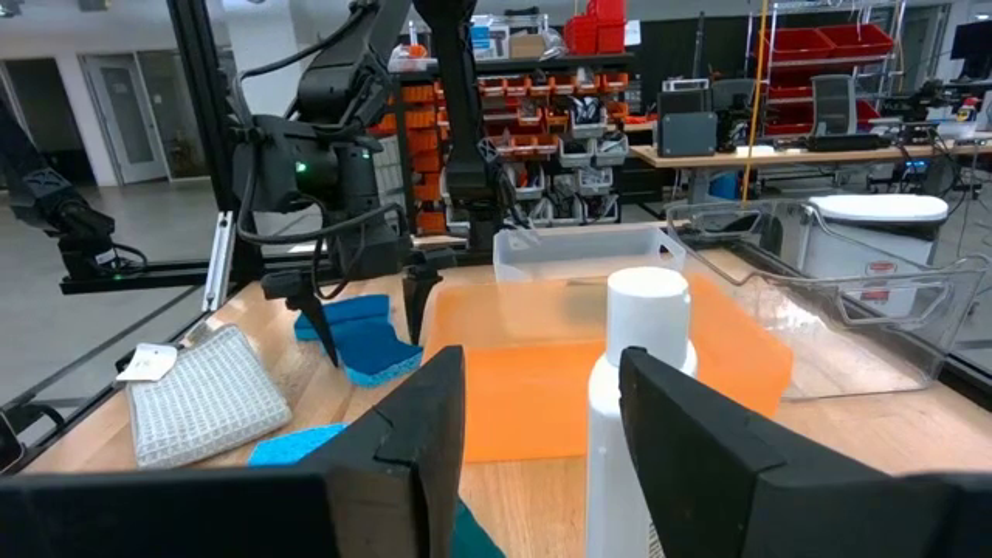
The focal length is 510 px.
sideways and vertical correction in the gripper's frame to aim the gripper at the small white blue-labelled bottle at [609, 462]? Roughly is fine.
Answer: right 0.02 m, down 0.05 m
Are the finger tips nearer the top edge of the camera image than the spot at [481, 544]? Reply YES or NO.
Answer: YES
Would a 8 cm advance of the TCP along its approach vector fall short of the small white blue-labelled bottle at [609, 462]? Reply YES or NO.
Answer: NO
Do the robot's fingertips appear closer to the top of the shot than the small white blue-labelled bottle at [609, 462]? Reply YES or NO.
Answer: YES
